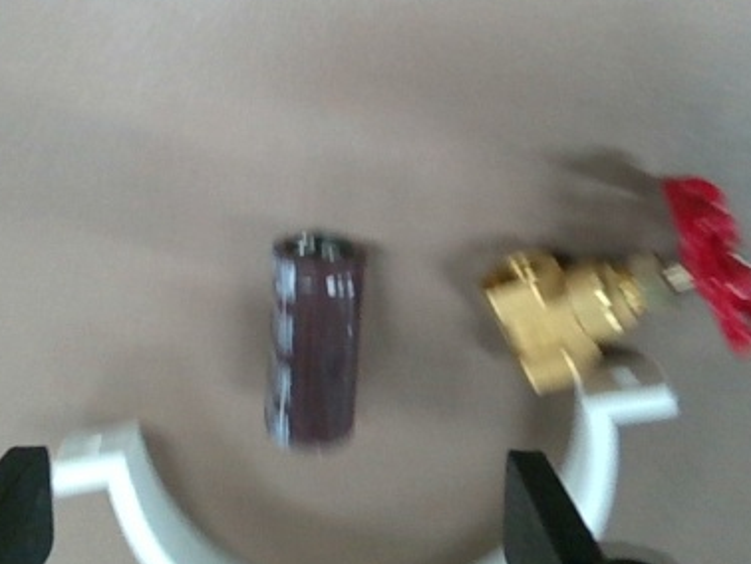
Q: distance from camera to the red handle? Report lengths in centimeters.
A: 19.9cm
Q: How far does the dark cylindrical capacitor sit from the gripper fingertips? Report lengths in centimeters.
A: 6.9cm
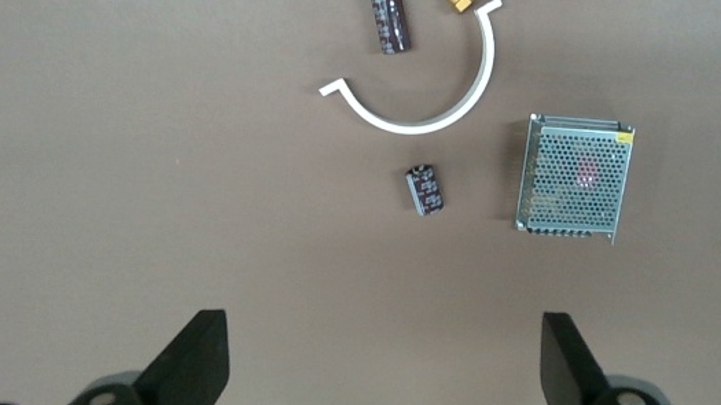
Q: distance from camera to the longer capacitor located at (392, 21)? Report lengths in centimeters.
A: 51.0cm
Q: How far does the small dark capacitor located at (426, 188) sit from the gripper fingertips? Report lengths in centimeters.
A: 38.9cm
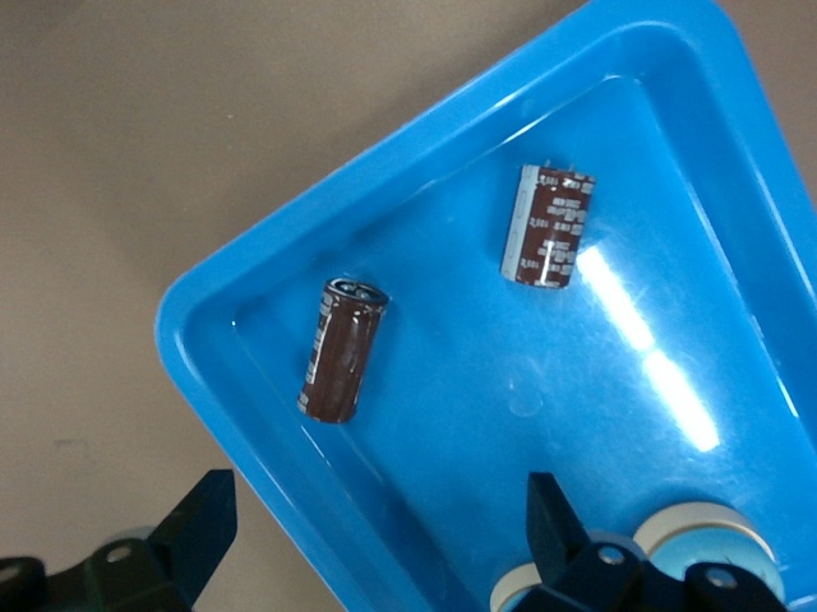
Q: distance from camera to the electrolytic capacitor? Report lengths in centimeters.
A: 21.4cm
